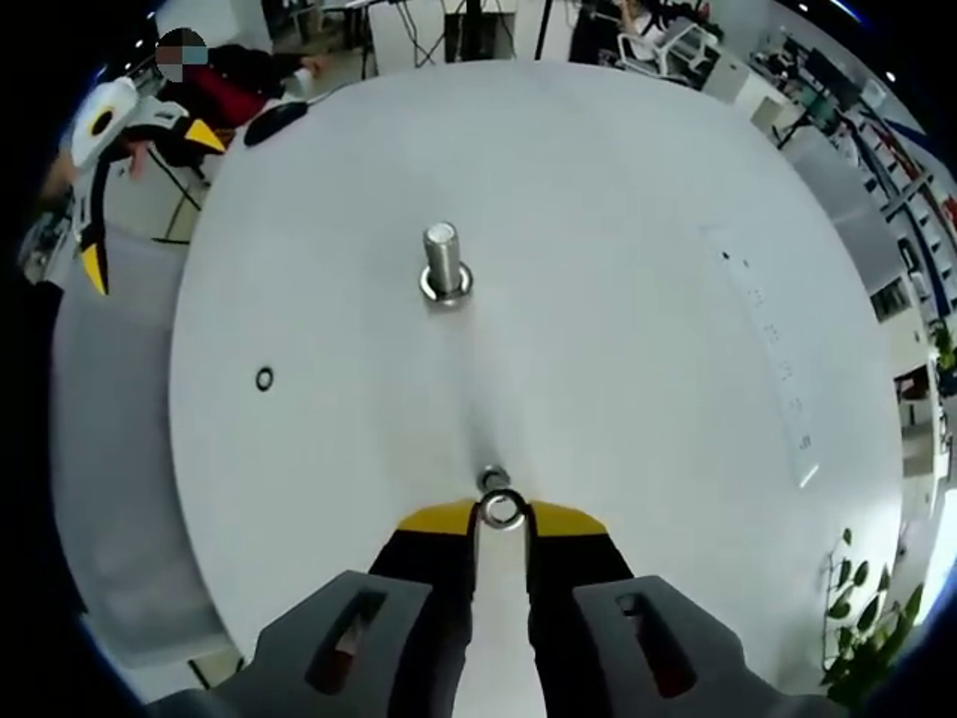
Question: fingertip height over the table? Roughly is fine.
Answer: About 62 mm

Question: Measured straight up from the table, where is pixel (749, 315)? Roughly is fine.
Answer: About 0 mm

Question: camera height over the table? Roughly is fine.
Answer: About 200 mm

